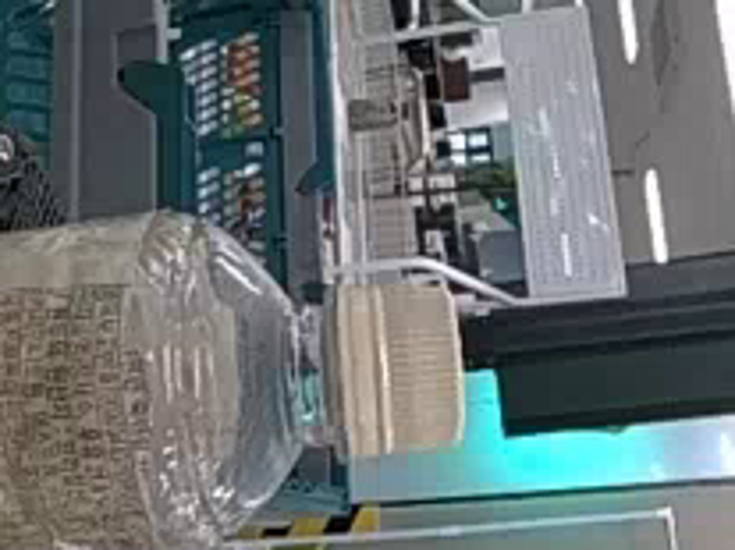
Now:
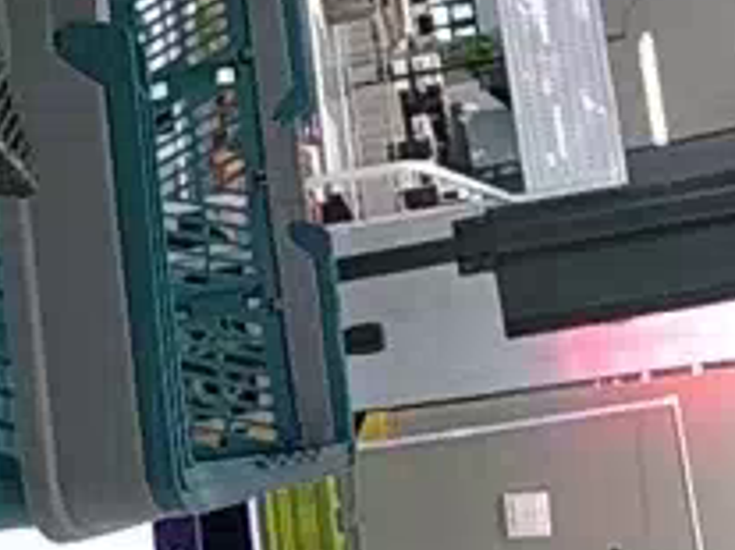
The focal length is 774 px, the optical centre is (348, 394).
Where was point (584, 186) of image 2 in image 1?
[585, 295]
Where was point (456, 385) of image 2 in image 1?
[452, 483]
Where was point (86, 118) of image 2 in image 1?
[139, 140]
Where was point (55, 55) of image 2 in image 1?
[118, 89]
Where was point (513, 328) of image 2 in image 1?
[512, 427]
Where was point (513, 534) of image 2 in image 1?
out of view
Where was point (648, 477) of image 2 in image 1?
out of view
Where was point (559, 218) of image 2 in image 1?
[559, 322]
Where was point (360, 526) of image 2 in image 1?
out of view
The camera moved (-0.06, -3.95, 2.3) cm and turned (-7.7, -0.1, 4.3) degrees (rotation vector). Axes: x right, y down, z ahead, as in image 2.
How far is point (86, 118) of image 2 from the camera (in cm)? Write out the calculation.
Match in image 1: (139, 140)
Lens distortion: small
With the camera's turn undone = (139, 140) rotated by (7.7, 0.1, -4.3) degrees = (106, 37)
Parallax in y = 37 - 118 = -81 px
Pixels from centre = 37 - 394 = -357 px
Depth = (focal length * move down - pixels from centre * move ahead) / parallax = (774 * (-3.95) - (-357) * 2.3) / (-81) = (-3057.3 - (-821.1)) / (-81) = -2236.2 / (-81) = 27.6 cm
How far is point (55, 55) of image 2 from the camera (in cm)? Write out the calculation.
Match in image 1: (118, 89)
Lens distortion: small
With the camera's turn undone = (118, 89) rotated by (7.7, 0.1, -4.3) degrees = (77, -19)
Parallax in y = -19 - 55 = -74 px
Pixels from centre = -19 - 394 = -413 px
Depth = (focal length * move down - pixels from centre * move ahead) / parallax = (774 * (-3.95) - (-413) * 2.3) / (-74) = (-3057.3 - (-949.9)) / (-74) = -2107.4 / (-74) = 28.5 cm
